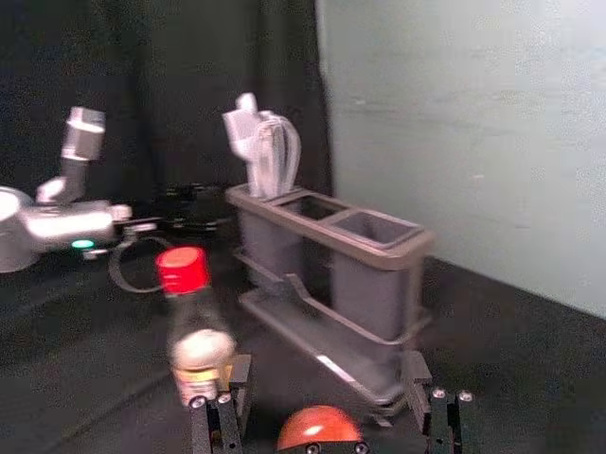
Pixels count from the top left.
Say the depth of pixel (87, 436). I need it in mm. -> Depth: 334 millimeters.
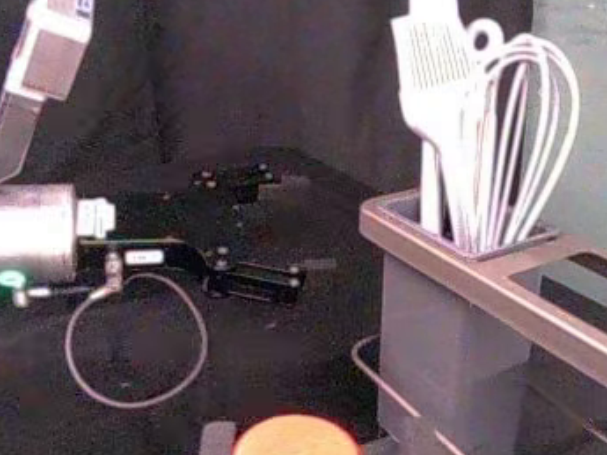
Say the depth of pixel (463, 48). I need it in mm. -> Depth: 294 millimeters.
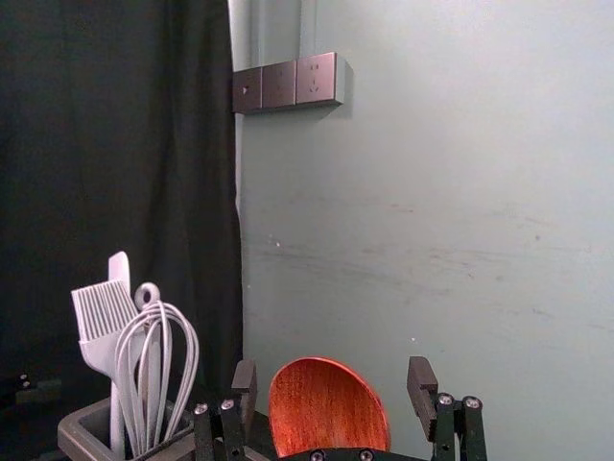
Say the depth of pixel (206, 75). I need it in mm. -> Depth: 823 millimeters.
